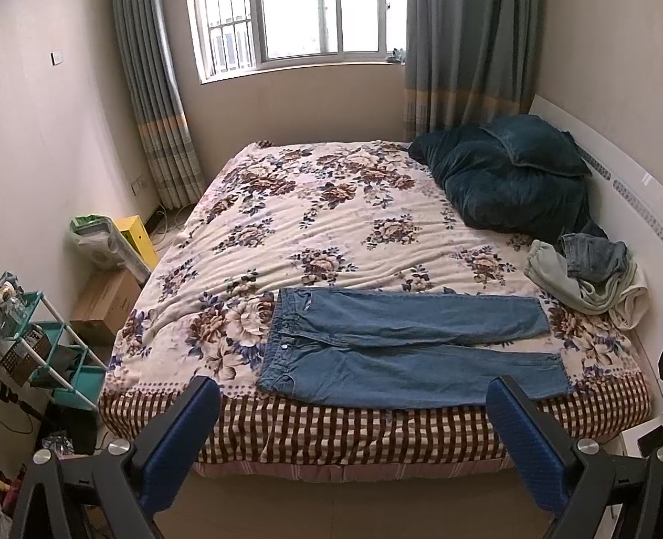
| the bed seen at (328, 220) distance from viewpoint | 1.181 m. |
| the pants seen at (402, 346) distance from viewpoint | 0.768 m. |
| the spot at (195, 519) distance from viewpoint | 0.764 m. |
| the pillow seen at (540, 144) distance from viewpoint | 1.014 m. |
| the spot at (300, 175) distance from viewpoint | 1.468 m. |
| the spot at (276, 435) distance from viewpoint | 0.621 m. |
